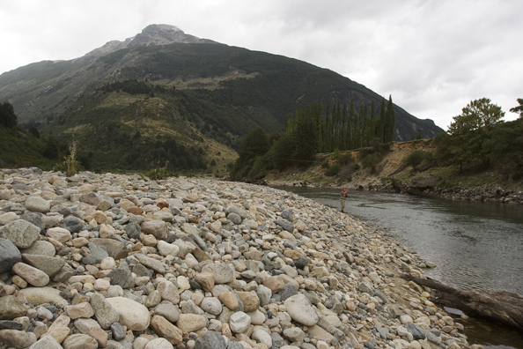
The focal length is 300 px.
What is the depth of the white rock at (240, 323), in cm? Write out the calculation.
Edges: (240, 311), (240, 333)
Physical size ≈ 25.7 cm
Size in pixels = 333 − 311 = 22 px
Distance from the camera = focal length × physical size ÷ size in pixels = 300 × 25.7 ÷ 22 = 350.5 cm
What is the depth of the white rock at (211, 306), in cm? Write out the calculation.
Edges: (200, 305), (222, 305)
Physical size ≈ 26.2 cm
Size in pixels = 222 − 200 = 22 px
Distance from the camera = focal length × physical size ÷ size in pixels = 300 × 26.2 ÷ 22 = 357.3 cm
